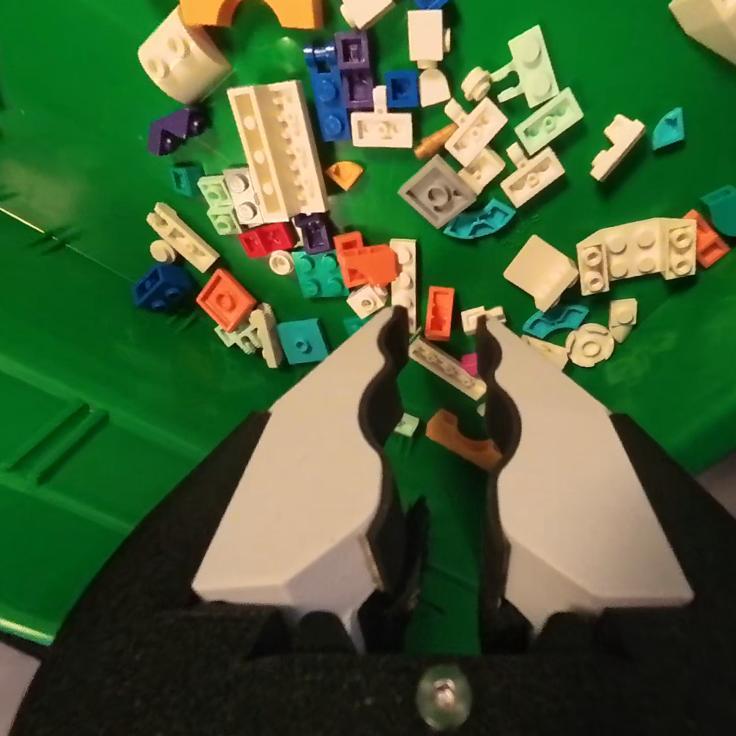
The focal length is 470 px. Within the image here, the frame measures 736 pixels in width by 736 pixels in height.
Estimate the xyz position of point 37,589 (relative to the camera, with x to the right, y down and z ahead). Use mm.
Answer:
(-69, 48, 116)

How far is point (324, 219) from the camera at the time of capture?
14.7cm

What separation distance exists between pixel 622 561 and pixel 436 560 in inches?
3.89

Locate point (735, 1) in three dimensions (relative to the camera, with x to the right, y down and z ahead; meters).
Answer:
(0.079, -0.079, 0.090)

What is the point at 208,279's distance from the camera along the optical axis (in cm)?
17.3

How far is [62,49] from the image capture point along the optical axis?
0.466ft

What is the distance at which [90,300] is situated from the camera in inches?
6.60

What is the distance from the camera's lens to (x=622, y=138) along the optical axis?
0.11 meters

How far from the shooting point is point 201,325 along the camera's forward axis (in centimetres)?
18.1

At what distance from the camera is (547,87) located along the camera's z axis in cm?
11.3

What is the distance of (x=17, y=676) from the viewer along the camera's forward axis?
2.15 metres

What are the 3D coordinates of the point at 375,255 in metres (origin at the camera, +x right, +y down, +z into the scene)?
(0.004, -0.034, 0.145)

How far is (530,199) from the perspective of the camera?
133 mm
